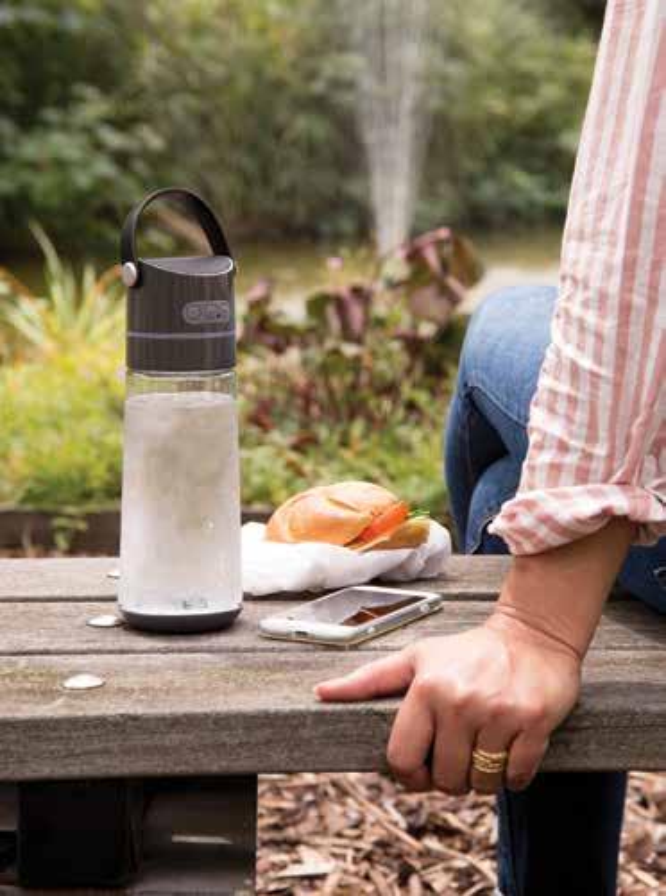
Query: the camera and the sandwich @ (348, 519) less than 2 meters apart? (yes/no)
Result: Yes.
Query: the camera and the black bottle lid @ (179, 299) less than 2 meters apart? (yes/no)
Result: Yes.
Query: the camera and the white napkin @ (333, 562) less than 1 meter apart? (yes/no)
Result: No.
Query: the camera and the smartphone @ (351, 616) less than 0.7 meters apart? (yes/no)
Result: No.
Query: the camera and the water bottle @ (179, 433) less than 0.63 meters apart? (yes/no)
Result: No.
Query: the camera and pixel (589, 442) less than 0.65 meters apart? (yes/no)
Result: No.
